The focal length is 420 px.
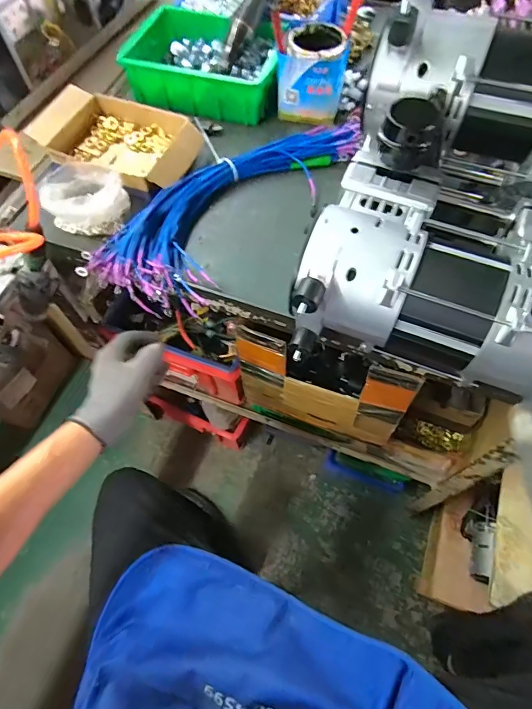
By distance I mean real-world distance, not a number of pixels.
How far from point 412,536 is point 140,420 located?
2.594 ft

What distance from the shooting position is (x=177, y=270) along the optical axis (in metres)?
0.55

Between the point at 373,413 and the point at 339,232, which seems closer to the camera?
the point at 339,232

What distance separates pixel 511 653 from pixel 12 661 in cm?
105.5

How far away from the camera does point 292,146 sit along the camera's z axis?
0.64 m

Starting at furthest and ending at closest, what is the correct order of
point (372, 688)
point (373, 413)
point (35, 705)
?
point (35, 705) > point (373, 413) > point (372, 688)

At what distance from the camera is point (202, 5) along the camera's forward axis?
75.9 cm

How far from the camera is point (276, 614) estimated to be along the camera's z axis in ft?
1.56

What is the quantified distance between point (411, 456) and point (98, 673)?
0.60m

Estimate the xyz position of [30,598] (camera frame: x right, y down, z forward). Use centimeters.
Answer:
(-57.1, 59.3, 103.0)

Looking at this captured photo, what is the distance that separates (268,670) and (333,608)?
0.71 m

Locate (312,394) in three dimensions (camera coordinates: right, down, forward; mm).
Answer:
(73, 63, 674)

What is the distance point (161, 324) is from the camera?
88.1cm

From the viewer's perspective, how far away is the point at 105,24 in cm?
85.4

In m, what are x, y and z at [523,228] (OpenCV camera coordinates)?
(0.257, -0.126, 0.425)

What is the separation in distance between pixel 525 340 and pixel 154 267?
0.42 meters

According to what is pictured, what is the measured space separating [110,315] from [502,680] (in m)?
0.88

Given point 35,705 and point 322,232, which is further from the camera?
point 35,705

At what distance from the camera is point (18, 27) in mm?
723

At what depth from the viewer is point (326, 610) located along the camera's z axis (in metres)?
1.04

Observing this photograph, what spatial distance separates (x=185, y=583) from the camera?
1.702 feet

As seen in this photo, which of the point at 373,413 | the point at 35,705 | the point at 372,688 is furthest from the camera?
the point at 35,705
